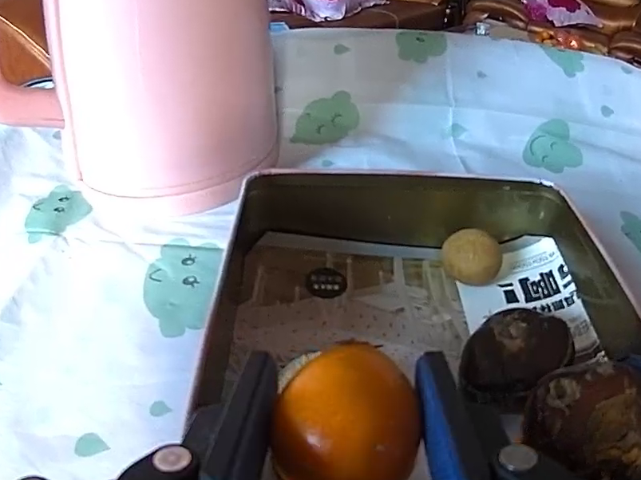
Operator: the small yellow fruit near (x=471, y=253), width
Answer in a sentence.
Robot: It measures about 2.8 cm.
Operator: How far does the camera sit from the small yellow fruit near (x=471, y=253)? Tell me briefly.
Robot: Close to 21.5 cm.
